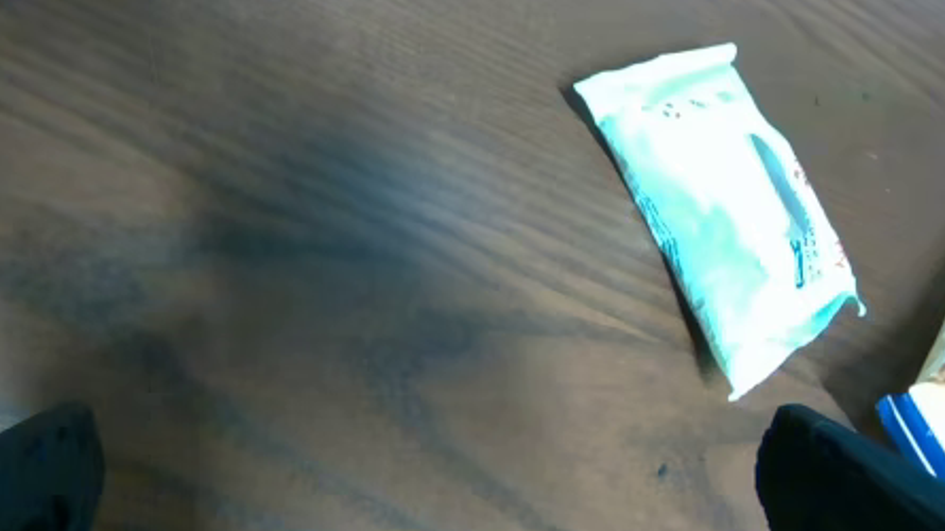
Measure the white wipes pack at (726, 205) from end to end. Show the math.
Physical span ~ 11.9 cm
Edge pixels: (655, 61), (798, 348)
Span in the image = sqrt((798 - 655)**2 + (348 - 61)**2) = 321 px
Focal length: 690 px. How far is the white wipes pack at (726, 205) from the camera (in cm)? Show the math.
Distance = focal length * physical span / span in the image = 690 * 11.9 / 321 = 25.6 cm
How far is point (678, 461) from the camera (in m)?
0.231
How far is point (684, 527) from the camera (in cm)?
22.4
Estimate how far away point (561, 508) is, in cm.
21.0
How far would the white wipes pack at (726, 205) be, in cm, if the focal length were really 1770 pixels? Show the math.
Distance = focal length * physical span / span in the image = 1770 * 11.9 / 321 = 65.6 cm
